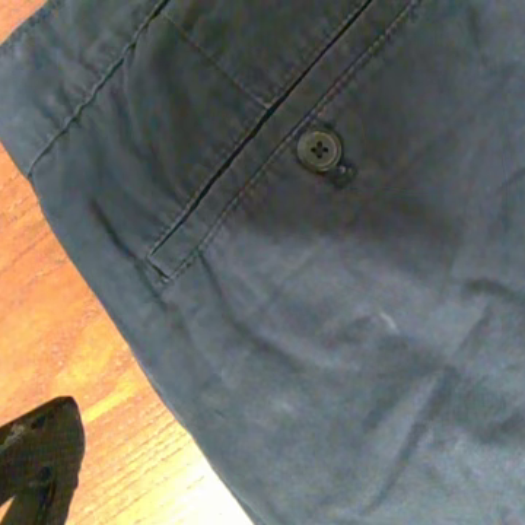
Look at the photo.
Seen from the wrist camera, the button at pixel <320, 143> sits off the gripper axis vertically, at 1.6 inches up.
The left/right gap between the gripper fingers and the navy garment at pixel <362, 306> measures 0.7 inches to the right.
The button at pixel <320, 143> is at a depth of 6.5 inches.
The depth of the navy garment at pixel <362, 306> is 6.5 inches.
